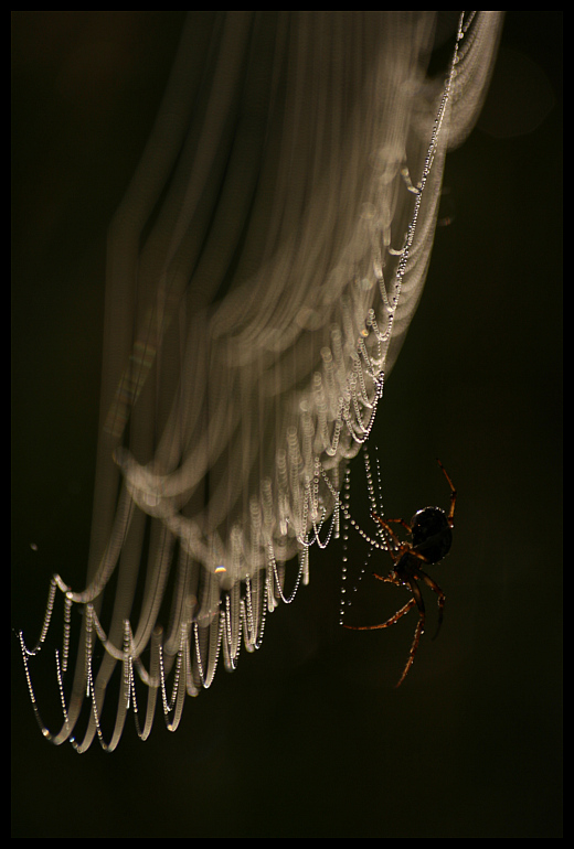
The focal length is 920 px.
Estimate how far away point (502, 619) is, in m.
0.090
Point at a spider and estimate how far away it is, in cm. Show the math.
Position in the image: (413, 559)
Edges: (395, 685), (439, 460)
Size in the image = √((439 - 395)² + (685 - 460)²) = 229 px
True size ≈ 1.7 cm
Distance = focal length · true size / size in the image = 920 · 1.7 / 229 = 6.8 cm
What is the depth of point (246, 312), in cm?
6.3
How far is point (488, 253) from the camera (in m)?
0.087
